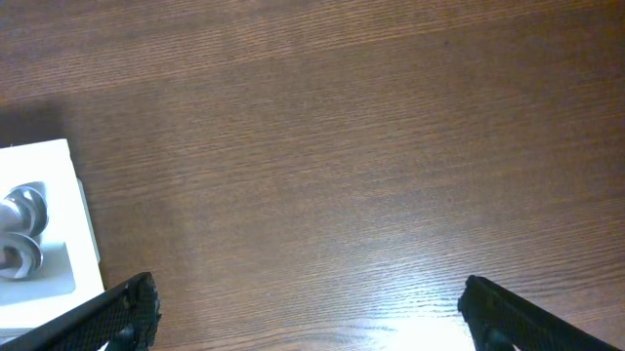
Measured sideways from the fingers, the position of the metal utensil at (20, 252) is 229 millimetres to the left.
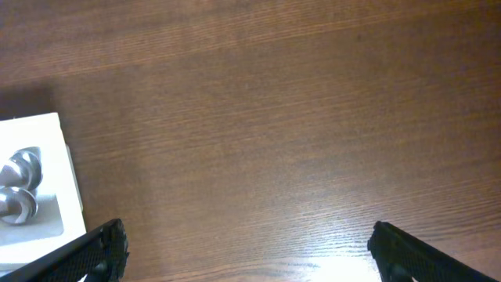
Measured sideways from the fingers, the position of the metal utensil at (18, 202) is 231 millimetres to the left.
